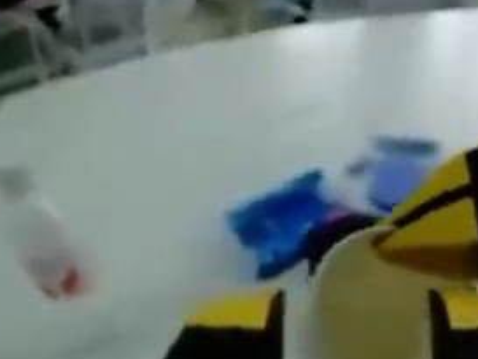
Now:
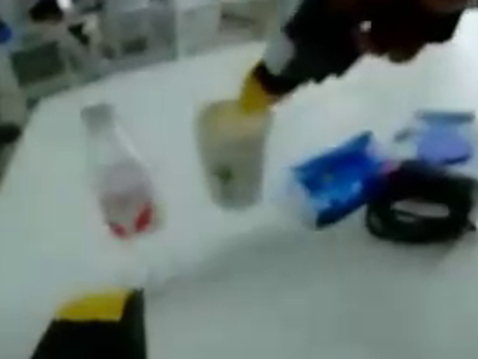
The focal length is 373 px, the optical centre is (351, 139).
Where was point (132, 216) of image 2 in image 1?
[58, 279]
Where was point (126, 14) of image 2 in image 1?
[99, 0]
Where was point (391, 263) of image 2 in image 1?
hidden
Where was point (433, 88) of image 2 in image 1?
[394, 107]
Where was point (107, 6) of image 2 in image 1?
out of view
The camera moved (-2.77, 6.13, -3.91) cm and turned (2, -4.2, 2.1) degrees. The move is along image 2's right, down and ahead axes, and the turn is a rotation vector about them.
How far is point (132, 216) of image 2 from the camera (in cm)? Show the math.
In image 1: (58, 279)
Lens distortion: too large to triangulate
Estimated depth ~ 26.0 cm
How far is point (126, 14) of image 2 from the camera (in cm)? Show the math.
In image 1: (99, 0)
Lens distortion: too large to triangulate
Estimated depth ~ 191.6 cm
